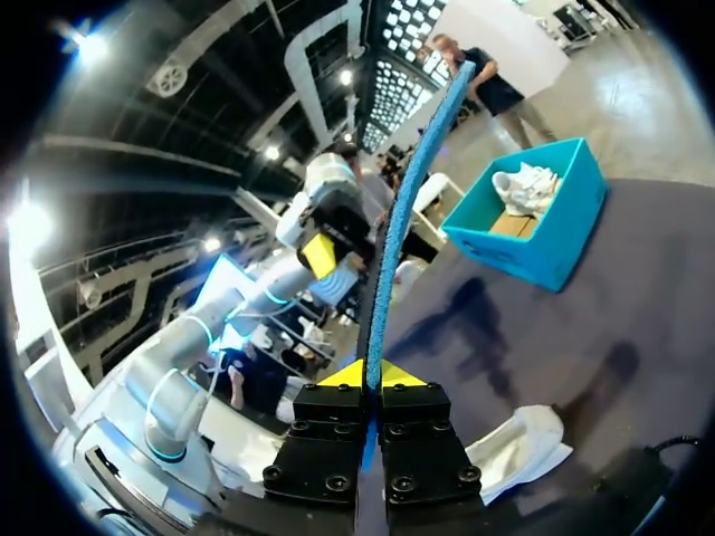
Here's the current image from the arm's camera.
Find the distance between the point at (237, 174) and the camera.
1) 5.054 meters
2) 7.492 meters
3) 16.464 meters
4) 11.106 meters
1) 5.054 meters
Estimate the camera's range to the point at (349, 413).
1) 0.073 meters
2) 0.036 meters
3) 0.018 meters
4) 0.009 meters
1) 0.073 meters
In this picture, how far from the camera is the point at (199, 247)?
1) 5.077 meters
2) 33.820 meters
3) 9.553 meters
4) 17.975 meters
1) 5.077 meters
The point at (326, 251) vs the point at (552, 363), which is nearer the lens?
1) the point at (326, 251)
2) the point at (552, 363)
1) the point at (326, 251)
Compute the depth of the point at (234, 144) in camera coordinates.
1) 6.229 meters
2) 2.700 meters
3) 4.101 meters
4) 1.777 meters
3) 4.101 meters
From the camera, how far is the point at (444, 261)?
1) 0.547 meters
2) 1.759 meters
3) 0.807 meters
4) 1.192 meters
3) 0.807 meters
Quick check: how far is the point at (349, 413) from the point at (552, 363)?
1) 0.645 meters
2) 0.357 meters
2) 0.357 meters
